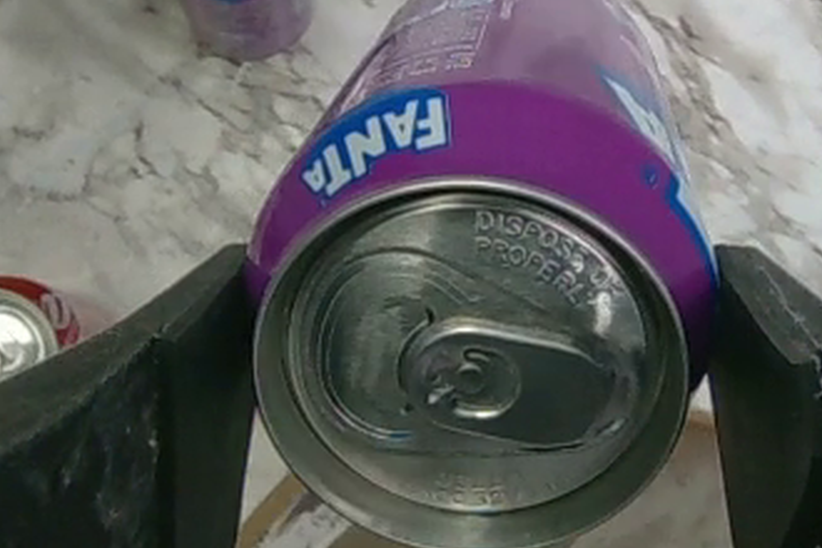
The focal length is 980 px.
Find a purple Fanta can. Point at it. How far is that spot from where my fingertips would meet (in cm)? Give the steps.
Where the fingertips would meet: at (490, 259), depth: about 14.9 cm
Purple Fanta can: at (484, 257), depth: about 11.7 cm
Forward = object depth - fingertip depth = 11.7 - 14.9 = -3.2 cm
Right of the fingertips: about 0.1 cm
Down from the fingertips: about -0.4 cm
Distance = sqrt(forward^2 + right^2 + down^2) = sqrt((-3.2)^2 + 0.1^2 + (-0.4)^2) = 3.2 cm
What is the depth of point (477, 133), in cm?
11.8
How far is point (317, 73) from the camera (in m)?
0.51
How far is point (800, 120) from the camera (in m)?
0.57
